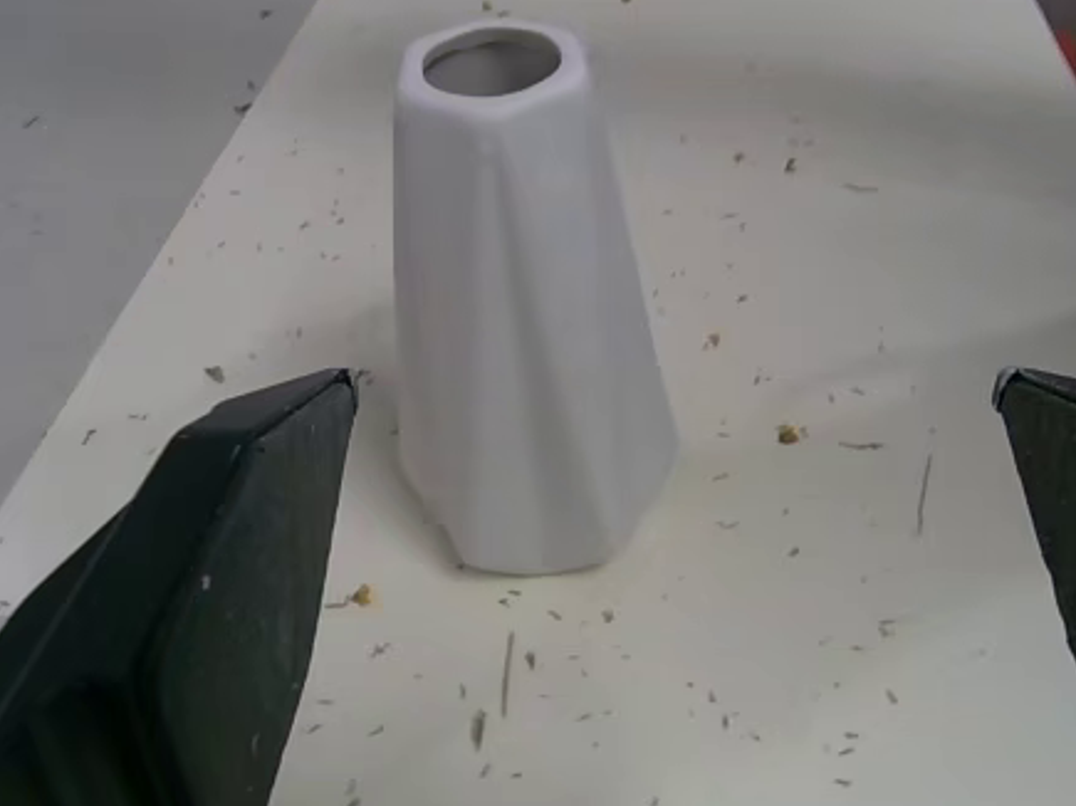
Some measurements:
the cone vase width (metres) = 0.06
